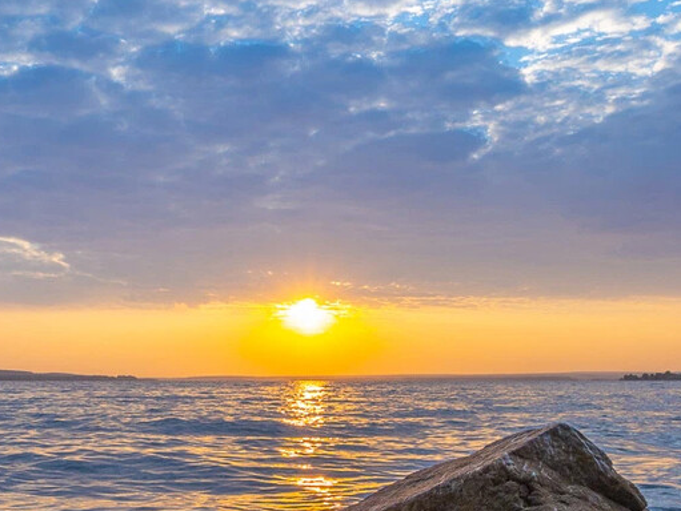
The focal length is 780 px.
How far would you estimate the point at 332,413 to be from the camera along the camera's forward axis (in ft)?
142

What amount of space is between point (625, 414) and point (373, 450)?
25.8 m

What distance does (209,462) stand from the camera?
17.4 m

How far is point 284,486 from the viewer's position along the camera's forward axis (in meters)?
14.4

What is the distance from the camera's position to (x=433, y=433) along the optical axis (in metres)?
28.3

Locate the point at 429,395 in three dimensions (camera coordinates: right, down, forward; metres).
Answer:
(7.56, 13.28, 76.40)

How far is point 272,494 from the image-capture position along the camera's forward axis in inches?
528

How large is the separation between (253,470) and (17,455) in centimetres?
568

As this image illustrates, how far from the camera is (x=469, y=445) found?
2273 cm

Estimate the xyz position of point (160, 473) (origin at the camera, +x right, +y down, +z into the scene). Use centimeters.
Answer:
(-366, 441, 1516)

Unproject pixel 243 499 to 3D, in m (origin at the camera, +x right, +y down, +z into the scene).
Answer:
(-1.65, 4.02, 12.63)

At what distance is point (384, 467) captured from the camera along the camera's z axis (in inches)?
690

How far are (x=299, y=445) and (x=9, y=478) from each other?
1044 cm

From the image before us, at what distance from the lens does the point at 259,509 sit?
1192cm

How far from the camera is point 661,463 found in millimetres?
20010
